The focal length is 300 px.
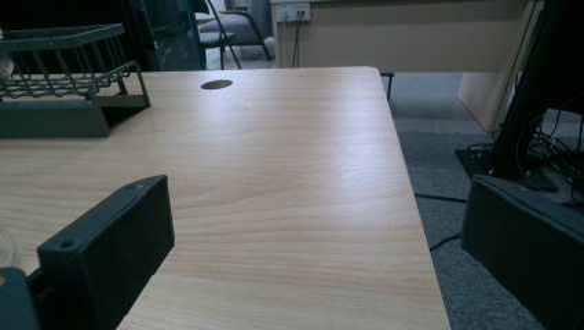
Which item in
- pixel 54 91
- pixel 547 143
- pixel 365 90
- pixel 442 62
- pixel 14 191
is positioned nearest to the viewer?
pixel 14 191

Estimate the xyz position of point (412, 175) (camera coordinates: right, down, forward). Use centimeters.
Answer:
(54.6, 4.8, 134.8)

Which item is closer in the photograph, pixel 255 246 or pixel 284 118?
pixel 255 246

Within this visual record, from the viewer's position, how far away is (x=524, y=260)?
2.79 inches

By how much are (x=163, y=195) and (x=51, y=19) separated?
5.402 feet

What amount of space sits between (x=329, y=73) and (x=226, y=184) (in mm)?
312

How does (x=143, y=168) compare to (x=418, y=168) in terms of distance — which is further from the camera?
(x=418, y=168)

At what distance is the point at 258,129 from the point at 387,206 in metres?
0.168

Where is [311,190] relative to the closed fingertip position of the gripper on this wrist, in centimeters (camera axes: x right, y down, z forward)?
(0.7, 1.3, 11.3)

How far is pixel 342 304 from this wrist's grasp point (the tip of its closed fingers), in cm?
7.2

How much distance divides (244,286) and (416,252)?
0.321ft

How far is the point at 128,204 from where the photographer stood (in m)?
0.071

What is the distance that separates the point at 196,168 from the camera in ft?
0.861

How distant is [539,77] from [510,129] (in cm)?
21.2

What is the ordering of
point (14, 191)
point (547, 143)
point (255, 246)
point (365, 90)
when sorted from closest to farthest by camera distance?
point (255, 246)
point (14, 191)
point (365, 90)
point (547, 143)

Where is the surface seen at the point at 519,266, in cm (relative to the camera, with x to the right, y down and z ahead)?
(5.6, 2.5, 7.2)

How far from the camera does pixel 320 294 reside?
15.2 centimetres

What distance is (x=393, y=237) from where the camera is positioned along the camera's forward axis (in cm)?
18.0

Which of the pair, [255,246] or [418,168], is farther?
[418,168]

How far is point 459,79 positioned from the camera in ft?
7.709

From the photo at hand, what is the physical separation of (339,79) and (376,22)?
3.959ft

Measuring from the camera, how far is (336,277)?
0.524 ft

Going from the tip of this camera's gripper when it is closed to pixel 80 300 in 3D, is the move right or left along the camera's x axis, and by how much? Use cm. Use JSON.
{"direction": "left", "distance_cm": 4.9}

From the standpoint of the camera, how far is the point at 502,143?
1.234 m

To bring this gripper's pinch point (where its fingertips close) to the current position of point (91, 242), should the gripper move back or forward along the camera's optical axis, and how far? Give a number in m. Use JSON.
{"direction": "back", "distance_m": 0.056}

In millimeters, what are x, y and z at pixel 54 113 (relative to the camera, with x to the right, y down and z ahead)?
(-255, -55, 320)

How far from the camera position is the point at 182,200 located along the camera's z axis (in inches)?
8.88
